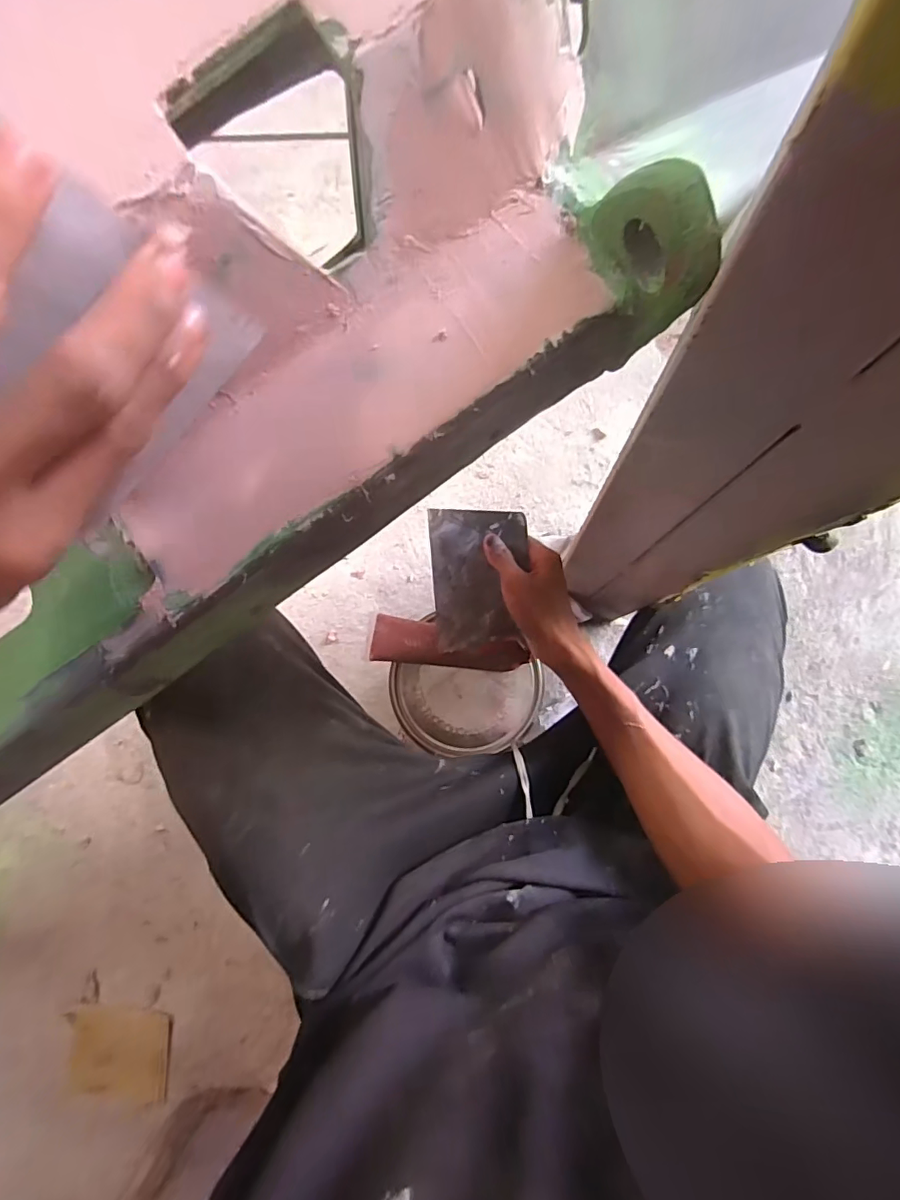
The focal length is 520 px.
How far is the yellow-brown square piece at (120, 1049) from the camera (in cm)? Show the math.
Opposite edges: (68, 1056), (170, 1056)
True size ≈ 14.9 cm
Size in pixels = 170 − 68 = 102 px
Depth = focal length × true size / size in pixels = 520 × 14.9 / 102 = 76.0 cm
